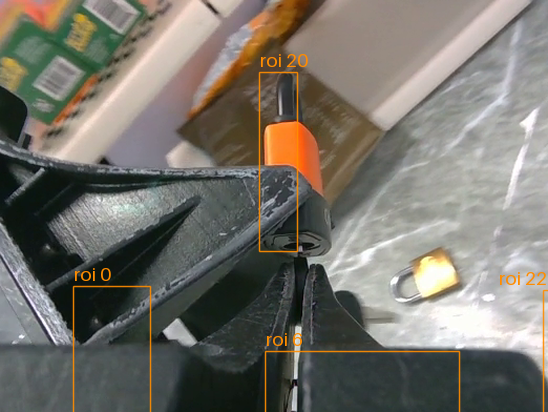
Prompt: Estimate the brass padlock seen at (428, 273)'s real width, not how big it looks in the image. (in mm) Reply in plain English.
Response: From the image, the width of the brass padlock seen at (428, 273) is estimated at 36 millimeters.

